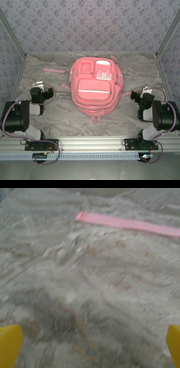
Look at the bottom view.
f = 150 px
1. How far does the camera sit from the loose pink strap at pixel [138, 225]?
24.0cm
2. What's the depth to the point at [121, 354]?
12.9cm
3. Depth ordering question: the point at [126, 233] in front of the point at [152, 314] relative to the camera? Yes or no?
No
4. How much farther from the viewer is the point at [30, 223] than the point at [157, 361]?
12.4cm
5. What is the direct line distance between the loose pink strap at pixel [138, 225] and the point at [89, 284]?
14.0cm
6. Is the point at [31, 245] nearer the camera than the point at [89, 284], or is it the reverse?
The point at [89, 284]
